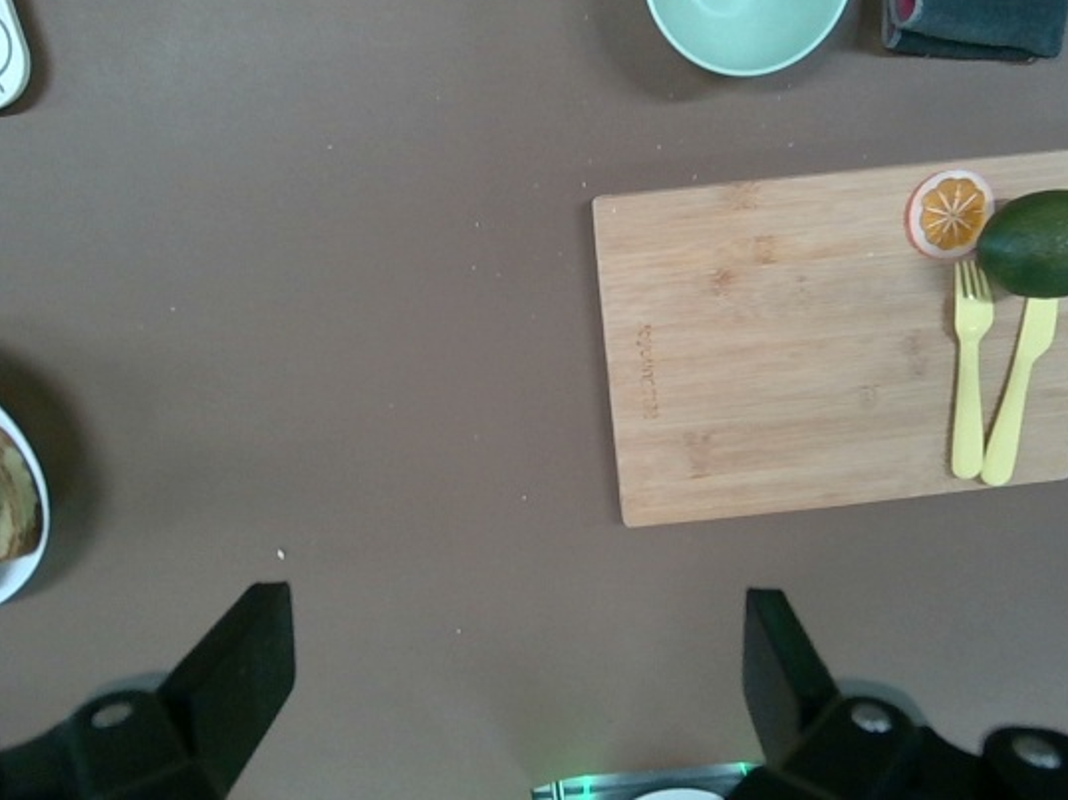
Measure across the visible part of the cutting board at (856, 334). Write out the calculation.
Physical span: about 23.6 cm
Endpoints: (840, 174), (873, 500)
Span in the image = sqrt((873 - 840)^2 + (500 - 174)^2) = 328 px
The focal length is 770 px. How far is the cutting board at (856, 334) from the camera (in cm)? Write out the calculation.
Depth = focal length * physical span / span in the image = 770 * 23.6 / 328 = 55.4 cm
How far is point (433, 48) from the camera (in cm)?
48.4
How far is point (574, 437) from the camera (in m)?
0.551
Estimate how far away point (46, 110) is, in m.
0.488
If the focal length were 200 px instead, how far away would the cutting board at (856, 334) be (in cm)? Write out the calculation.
Depth = focal length * physical span / span in the image = 200 * 23.6 / 328 = 14.4 cm
